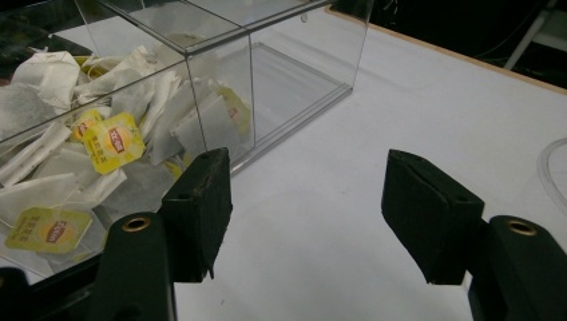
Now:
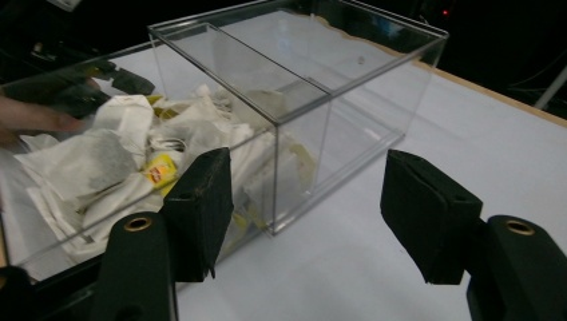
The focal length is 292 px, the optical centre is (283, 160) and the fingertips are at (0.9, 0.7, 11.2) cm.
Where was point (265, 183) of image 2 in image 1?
[194, 128]
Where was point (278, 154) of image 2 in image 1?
[199, 92]
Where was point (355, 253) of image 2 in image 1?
[298, 197]
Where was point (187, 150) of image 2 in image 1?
[114, 102]
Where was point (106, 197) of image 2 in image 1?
[24, 149]
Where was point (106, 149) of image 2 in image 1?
[22, 101]
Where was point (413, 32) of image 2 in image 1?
out of view
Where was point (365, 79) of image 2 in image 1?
[279, 18]
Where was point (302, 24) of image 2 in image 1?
out of view
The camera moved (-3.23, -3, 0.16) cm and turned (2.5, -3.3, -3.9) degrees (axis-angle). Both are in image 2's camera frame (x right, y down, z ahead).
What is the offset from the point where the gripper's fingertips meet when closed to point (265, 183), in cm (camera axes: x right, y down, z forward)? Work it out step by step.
Match in image 1: (194, 128)
Lens distortion: small
Without the rotation = (194, 128) rotated by (-2.5, 3.3, 3.9) degrees = (214, 136)
Disparity in x = 214 − 265 = -51 px
Pixels from centre = 214 − 283 = -69 px
Depth = (focal length × move right − pixels from centre × move ahead) / disparity = (292 × (-3.23) − (-69) × 0.16) / (-51) = (-943.16 − (-11.04)) / (-51) = -932.12 / (-51) = 18.3 cm
Right of the camera = (x − centre x) × depth / focal length = (265 − 283) × 18.3 / 292 = -1.1 cm
Down from the camera = (y − centre y) × depth / focal length = (183 − 160) × 18.3 / 292 = 1.4 cm
From the fingertips = (right, down, depth) − fingertips = (-1.1, 1.4, 18.3) − (0.9, 0.7, 11.2) = (-2.0, 0.7, 7.1) cm
Between the fingers? no
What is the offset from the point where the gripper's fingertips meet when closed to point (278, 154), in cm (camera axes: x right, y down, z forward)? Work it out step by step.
Match in image 1: (199, 92)
Lens distortion: small
Without the rotation = (199, 92) rotated by (-2.5, 3.3, 3.9) degrees = (222, 101)
Disparity in x = 222 − 278 = -56 px
Pixels from centre = 222 − 283 = -61 px
Depth = (focal length × move right − pixels from centre × move ahead) / disparity = (292 × (-3.23) − (-61) × 0.16) / (-56) = (-943.16 − (-9.76)) / (-56) = -933.4 / (-56) = 16.7 cm
Right of the camera = (x − centre x) × depth / focal length = (278 − 283) × 16.7 / 292 = -0.3 cm
Down from the camera = (y − centre y) × depth / focal length = (154 − 160) × 16.7 / 292 = -0.3 cm
From the fingertips = (right, down, depth) − fingertips = (-0.3, -0.3, 16.7) − (0.9, 0.7, 11.2) = (-1.2, -1.0, 5.5) cm
Between the fingers? no
